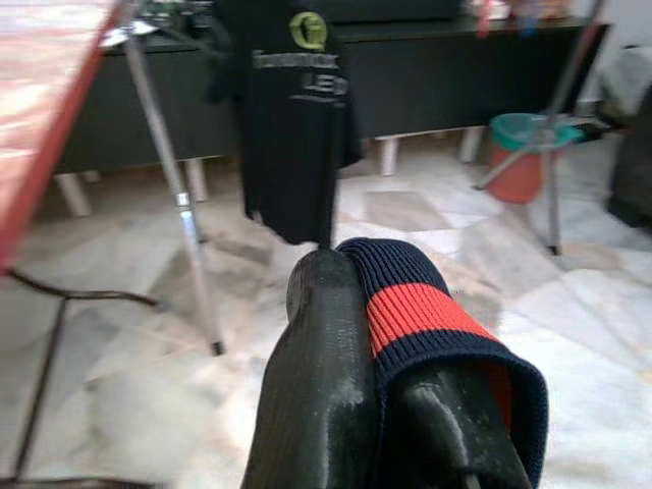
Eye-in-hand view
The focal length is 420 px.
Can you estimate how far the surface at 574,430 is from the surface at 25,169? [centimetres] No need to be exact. Estimated: 102 cm.
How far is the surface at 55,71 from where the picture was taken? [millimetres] Close to 377 mm.
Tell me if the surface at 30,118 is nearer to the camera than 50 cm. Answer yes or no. Yes
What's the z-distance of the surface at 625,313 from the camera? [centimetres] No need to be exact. Approximately 111 cm.
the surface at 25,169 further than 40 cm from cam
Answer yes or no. No
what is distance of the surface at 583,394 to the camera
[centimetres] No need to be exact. Close to 92 cm.
